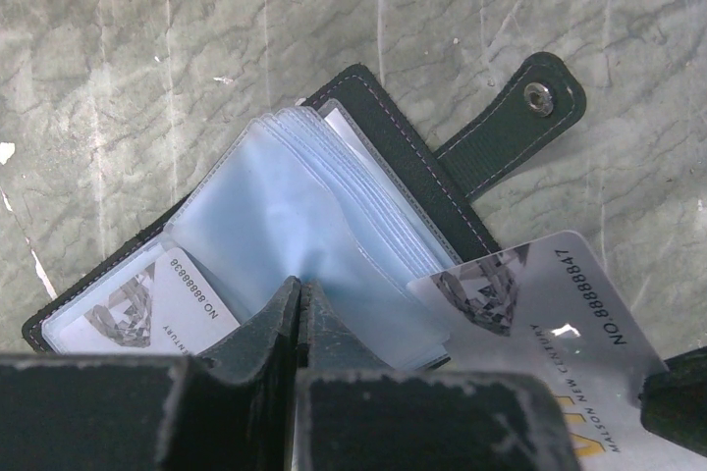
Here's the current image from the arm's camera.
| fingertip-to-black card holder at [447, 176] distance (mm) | 64 |
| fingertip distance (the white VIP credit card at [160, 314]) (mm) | 50 |
